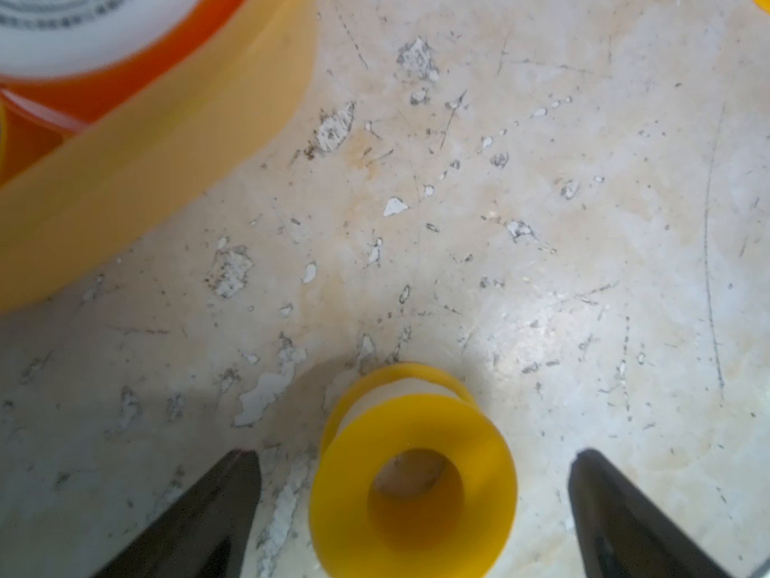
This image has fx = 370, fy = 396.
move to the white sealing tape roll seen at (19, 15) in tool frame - left: 70 mm / up: 94 mm / forward: 13 mm
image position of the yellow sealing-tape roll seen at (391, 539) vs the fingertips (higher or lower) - lower
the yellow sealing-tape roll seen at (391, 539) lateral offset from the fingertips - left: 9 mm
